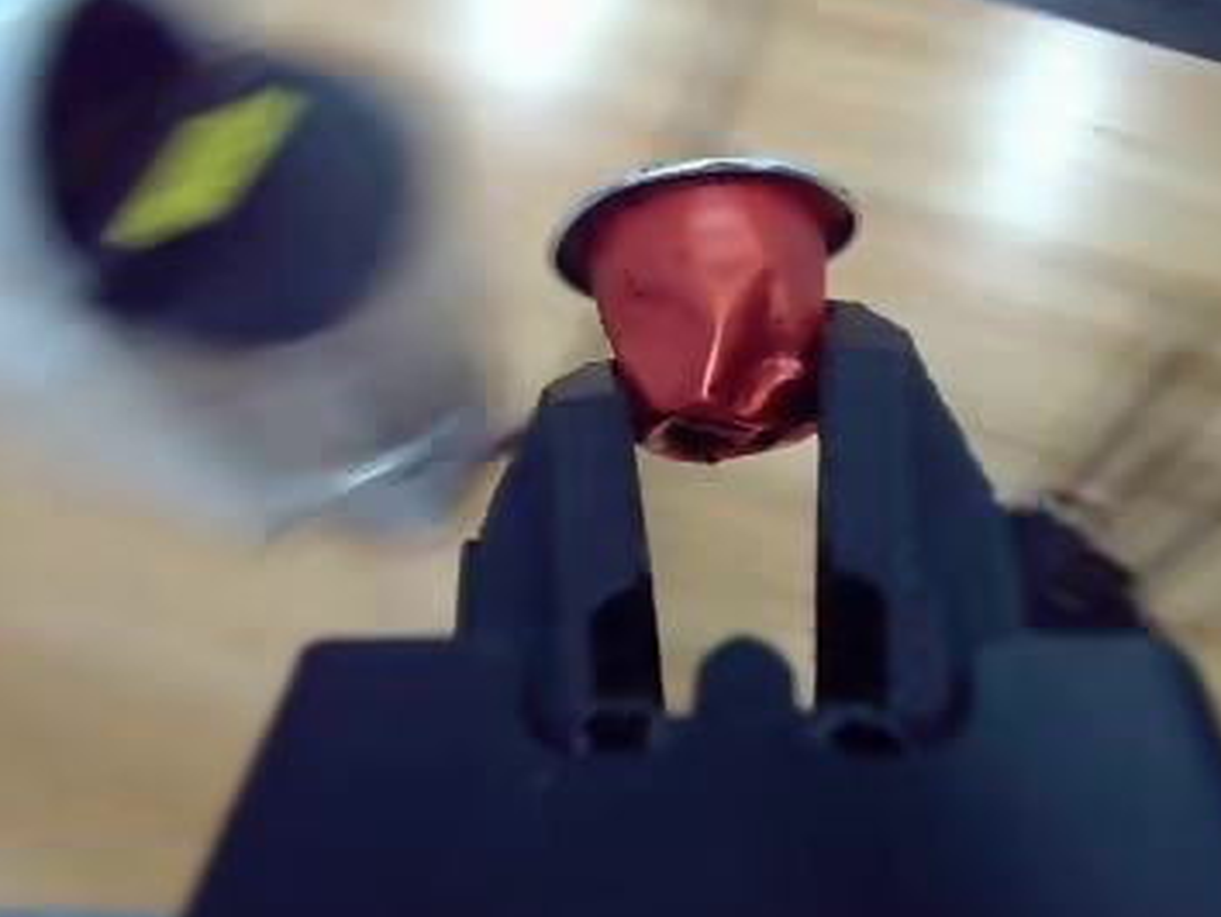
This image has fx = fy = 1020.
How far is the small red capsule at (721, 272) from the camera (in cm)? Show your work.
Physical span ~ 3.3 cm
Edge pixels: (670, 167), (799, 434)
Span in the image = sqrt((799 - 670)**2 + (434 - 167)**2) = 297 px
Depth = focal length * physical span / span in the image = 1020 * 3.3 / 297 = 11.3 cm
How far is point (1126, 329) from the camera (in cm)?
47.7
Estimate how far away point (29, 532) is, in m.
0.388
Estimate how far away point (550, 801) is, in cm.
5.6
